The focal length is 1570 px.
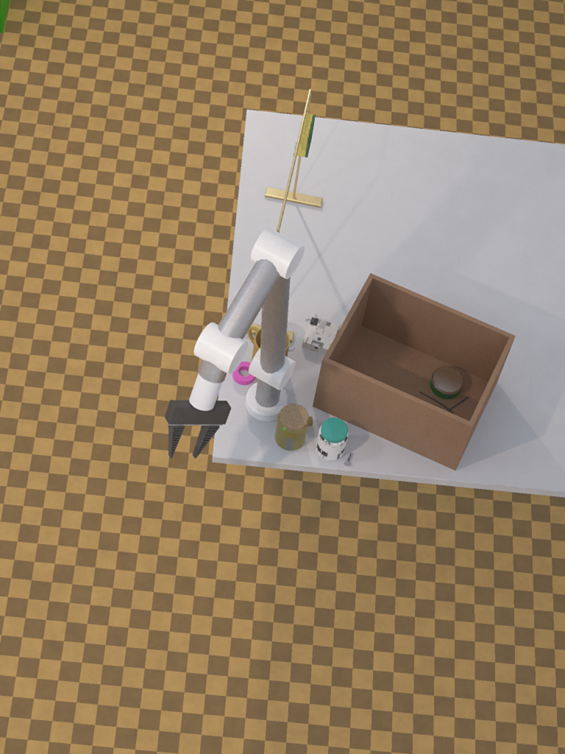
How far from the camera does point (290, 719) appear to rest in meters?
4.423

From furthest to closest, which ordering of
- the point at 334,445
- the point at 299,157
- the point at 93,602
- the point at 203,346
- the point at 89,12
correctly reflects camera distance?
the point at 89,12, the point at 93,602, the point at 299,157, the point at 334,445, the point at 203,346

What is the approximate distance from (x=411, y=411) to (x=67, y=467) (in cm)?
136.6

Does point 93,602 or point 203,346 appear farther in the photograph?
point 93,602

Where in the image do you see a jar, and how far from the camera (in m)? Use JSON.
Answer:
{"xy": [291, 427], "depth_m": 3.852}

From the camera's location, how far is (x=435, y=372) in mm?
4068

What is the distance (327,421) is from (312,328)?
0.337 metres

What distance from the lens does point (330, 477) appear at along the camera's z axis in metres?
4.848

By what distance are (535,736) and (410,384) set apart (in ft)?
3.741

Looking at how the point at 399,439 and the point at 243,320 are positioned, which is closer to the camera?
the point at 243,320

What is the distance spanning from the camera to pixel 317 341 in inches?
161.41

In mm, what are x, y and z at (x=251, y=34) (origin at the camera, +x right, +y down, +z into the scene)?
(-116, -1266, 5807)

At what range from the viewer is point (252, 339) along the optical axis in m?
4.076

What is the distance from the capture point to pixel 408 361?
4.121m

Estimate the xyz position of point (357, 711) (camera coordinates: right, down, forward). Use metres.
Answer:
(0.214, 0.950, 4.454)

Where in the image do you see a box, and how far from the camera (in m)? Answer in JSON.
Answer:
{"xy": [319, 335], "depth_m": 4.110}

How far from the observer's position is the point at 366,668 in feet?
14.846

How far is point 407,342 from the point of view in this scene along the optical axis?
4135 mm

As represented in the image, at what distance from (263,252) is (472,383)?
3.211ft
